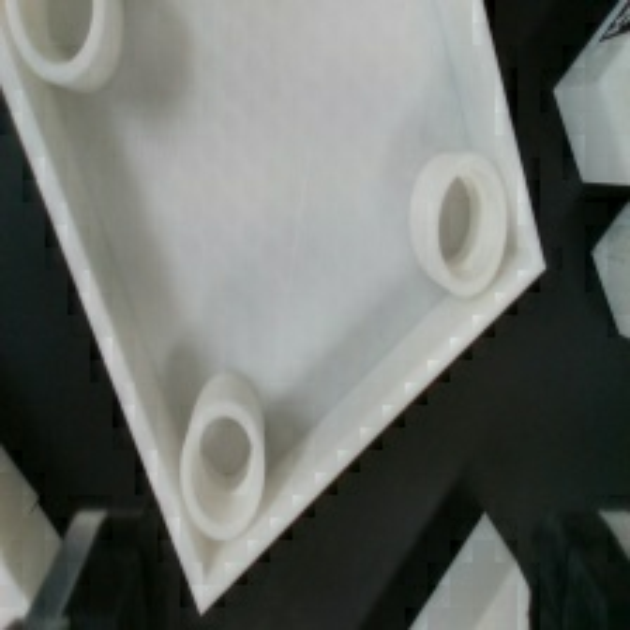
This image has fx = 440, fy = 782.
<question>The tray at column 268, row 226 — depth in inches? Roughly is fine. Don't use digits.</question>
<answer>eight inches</answer>
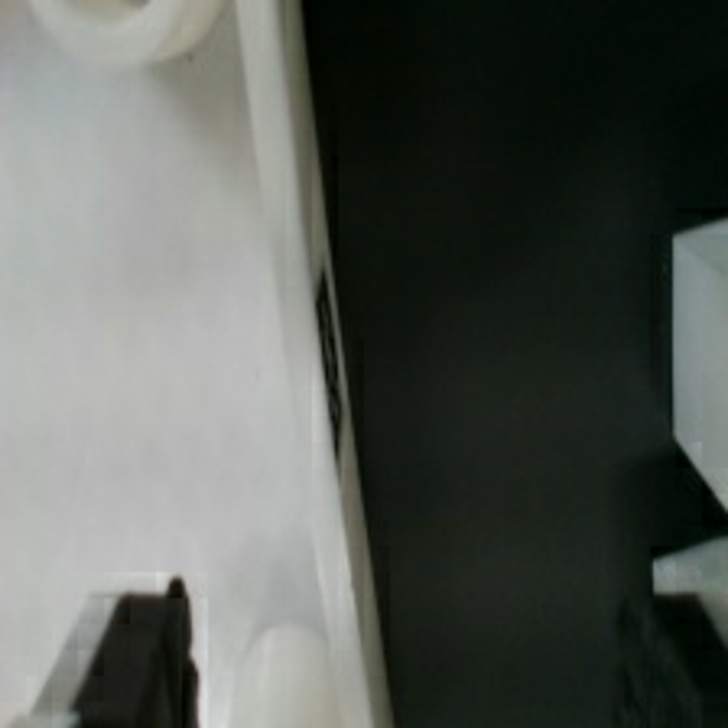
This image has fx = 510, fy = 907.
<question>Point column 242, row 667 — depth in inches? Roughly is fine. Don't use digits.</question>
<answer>six inches</answer>
